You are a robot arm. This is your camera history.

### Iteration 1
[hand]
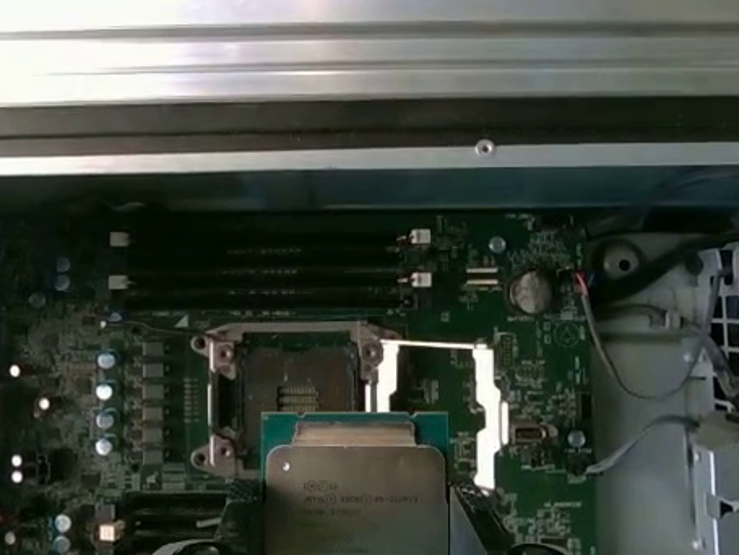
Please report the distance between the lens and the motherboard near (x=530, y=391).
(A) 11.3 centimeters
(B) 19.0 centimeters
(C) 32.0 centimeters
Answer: (C)
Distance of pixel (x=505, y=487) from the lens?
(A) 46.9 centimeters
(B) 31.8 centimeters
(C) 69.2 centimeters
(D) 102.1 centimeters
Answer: (B)
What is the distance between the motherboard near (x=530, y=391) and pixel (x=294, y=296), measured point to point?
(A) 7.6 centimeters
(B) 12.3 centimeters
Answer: (B)

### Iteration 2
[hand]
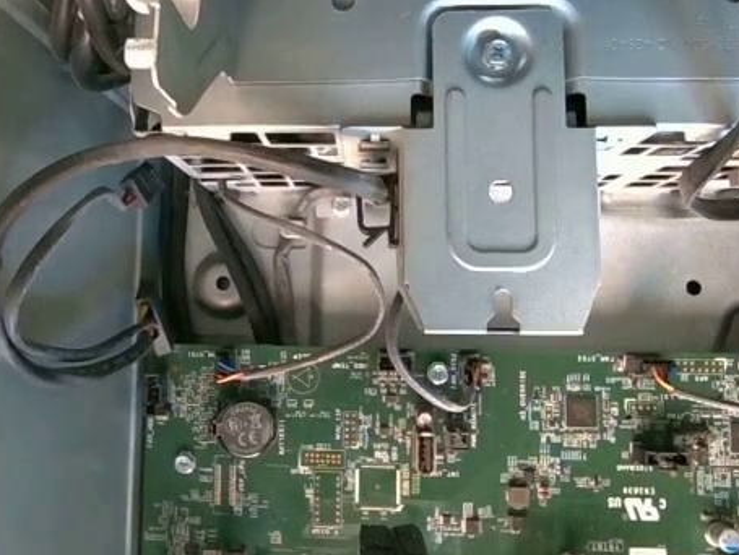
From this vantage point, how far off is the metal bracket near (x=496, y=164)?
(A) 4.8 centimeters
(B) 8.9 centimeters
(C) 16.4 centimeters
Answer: (C)
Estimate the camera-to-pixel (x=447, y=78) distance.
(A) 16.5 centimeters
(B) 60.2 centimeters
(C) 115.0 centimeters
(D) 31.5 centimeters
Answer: (A)
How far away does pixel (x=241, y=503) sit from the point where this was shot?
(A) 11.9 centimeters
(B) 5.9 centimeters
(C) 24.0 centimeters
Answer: (C)

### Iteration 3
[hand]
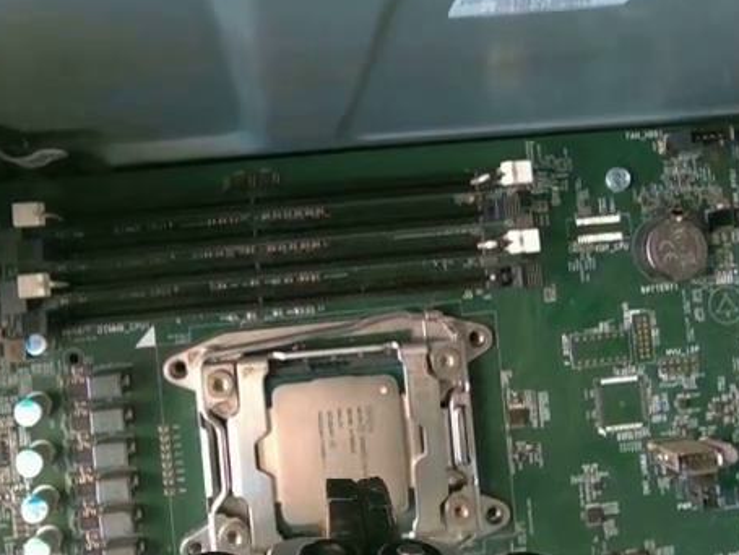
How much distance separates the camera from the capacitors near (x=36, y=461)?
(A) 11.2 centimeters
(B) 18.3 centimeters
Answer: (B)
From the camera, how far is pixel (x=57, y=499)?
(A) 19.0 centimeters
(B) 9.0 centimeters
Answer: (A)
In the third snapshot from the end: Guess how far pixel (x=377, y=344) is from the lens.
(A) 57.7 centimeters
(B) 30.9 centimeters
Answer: (B)
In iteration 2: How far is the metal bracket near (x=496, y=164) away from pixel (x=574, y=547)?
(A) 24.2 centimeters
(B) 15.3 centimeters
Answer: (B)
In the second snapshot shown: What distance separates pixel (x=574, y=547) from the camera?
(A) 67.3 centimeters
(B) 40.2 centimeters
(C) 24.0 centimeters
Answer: (C)
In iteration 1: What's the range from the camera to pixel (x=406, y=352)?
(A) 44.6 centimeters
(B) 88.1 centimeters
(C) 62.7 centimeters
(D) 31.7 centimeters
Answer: (D)
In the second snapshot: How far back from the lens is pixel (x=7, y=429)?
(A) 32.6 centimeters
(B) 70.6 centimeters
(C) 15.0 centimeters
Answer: (C)
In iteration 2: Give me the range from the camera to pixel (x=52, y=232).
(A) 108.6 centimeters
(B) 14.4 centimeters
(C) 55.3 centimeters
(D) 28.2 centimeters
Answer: (B)
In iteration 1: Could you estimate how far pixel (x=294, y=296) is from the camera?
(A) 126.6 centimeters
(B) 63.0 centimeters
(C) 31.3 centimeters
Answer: (C)
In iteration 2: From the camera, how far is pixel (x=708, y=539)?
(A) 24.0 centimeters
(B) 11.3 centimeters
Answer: (A)
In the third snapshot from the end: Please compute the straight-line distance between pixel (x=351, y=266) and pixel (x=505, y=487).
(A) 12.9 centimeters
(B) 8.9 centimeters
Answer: (A)
